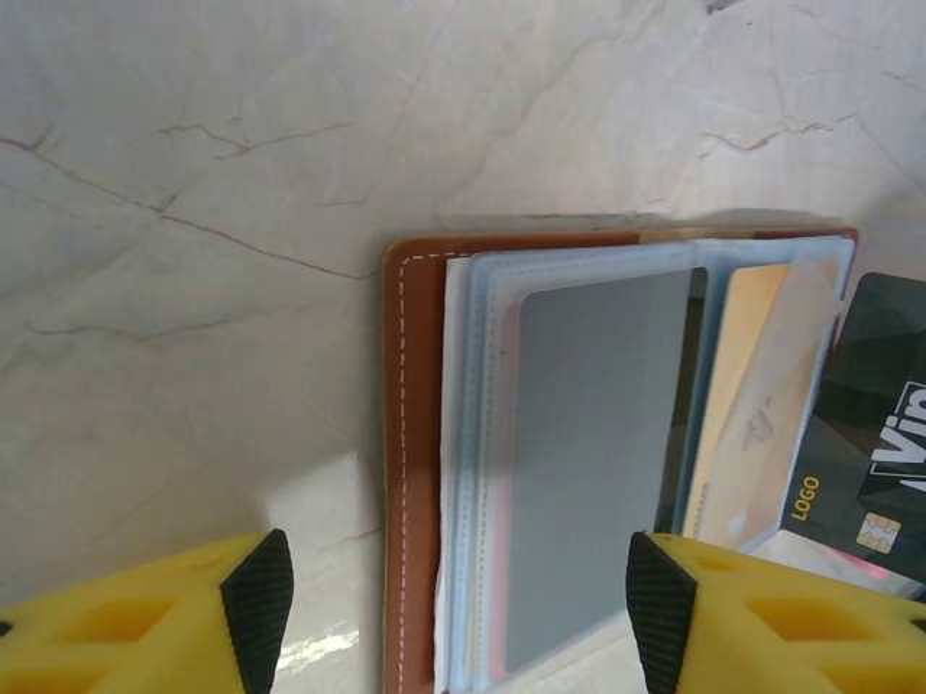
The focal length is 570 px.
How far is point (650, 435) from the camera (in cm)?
12.7
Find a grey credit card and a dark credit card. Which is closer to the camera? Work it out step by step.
Grey credit card: at (601, 435), depth ≈ 11.7 cm
Dark credit card: at (876, 435), depth ≈ 16.4 cm
Comparison: 11.7 < 16.4
Answer: grey credit card
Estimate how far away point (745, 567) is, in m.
0.075
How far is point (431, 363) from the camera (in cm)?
9.6
